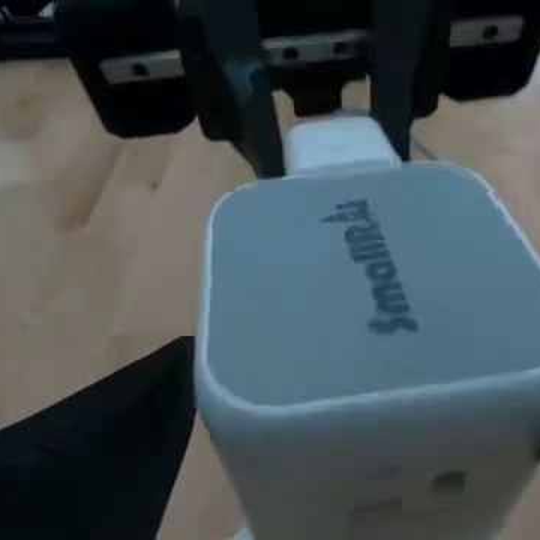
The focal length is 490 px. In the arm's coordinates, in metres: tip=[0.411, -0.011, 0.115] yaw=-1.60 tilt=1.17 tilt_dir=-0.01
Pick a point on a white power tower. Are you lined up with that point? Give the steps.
White power tower: at (380, 285)
Going straight down, the gripper lands at: (355, 353)
Offset right in the image ≈ 0.002 m
Offset up in the image ≈ -0.012 m, ignoring height (the point only appears above the landing spot because of the viewpoint)
Image right, in the arm's axes = (cos(yaw), sin(yaw)) = (cos(-1.60), sin(-1.60)) = (-0.029, -1.000)
Image up, in the arm's axes = (-sin(yaw), cos(yaw)) = (1.000, -0.029)
Move = offset right × image right + offset up × image up = 0.002 × (-0.029, -1.000) + (-0.012) × (1.000, -0.029) = (-0.012, -0.002) m
Goal = tip + move = (0.411, -0.011) + (-0.012, -0.002) = (0.399, -0.013) m
Length of the move = √((-0.012)² + (-0.002)²) = 0.012 m
Lined up (within 0.02 m)? 0.012 < 0.02, so yes
